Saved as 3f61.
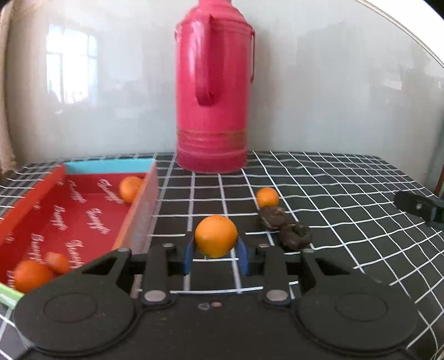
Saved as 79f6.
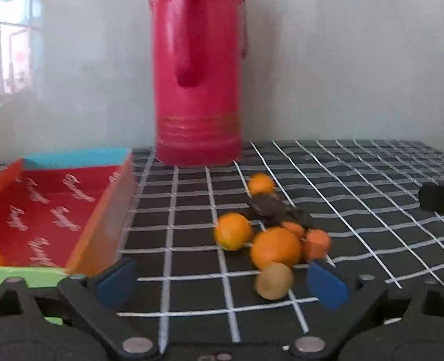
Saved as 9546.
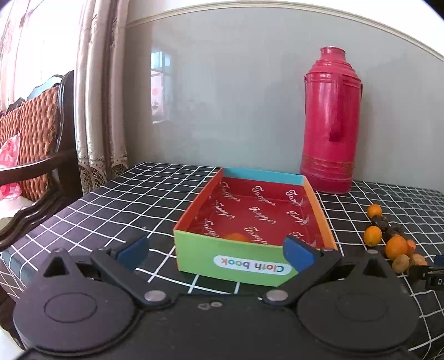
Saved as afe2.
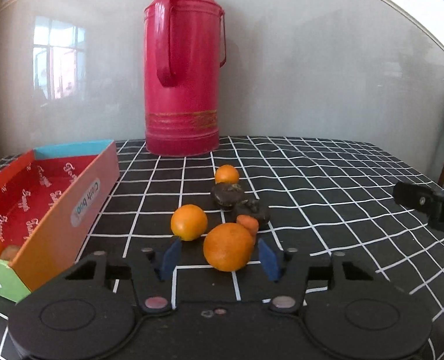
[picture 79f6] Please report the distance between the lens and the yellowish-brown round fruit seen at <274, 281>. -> 19.3 cm
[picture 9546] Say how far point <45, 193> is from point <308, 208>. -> 84.0 cm
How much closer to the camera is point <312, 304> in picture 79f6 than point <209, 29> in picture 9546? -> 32.8 cm
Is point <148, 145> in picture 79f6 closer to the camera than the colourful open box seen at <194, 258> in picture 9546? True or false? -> False
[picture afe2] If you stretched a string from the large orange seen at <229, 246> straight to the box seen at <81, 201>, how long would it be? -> 14.7 cm
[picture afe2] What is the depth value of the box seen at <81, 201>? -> 17.7 cm
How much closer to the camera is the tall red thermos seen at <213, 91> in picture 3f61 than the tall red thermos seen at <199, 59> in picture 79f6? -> 7.5 cm
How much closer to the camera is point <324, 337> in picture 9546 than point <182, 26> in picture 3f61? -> 24.6 cm
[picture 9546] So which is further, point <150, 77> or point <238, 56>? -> Point <150, 77>
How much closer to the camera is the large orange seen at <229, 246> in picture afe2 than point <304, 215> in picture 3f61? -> 12.3 cm
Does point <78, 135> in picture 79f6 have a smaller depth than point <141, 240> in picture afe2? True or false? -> False
